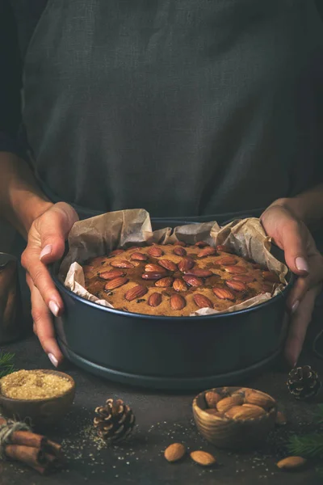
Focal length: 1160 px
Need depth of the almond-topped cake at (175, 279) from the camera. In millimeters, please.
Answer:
1035 mm.
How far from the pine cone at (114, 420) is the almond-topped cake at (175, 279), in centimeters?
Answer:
17.7 cm.
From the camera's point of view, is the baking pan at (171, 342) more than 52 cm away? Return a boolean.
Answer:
True
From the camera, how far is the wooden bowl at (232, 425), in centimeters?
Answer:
88.1 cm.
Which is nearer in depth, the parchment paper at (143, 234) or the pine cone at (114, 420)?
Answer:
The pine cone.
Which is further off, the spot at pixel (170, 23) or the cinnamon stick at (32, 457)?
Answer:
The spot at pixel (170, 23).
